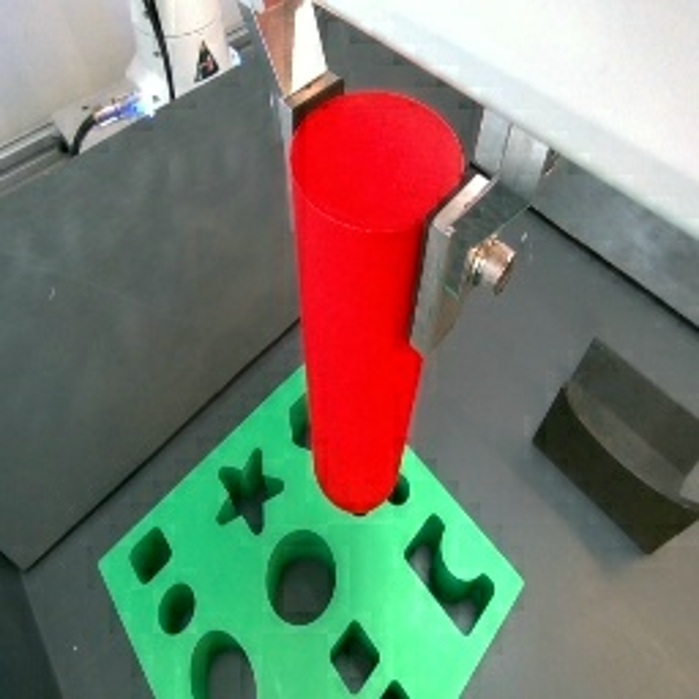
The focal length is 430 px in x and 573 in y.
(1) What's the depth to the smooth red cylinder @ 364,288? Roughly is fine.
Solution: 127 millimetres
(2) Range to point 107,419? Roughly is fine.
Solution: 388 millimetres
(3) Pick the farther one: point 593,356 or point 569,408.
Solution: point 593,356
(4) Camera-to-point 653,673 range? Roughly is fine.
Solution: 335 millimetres
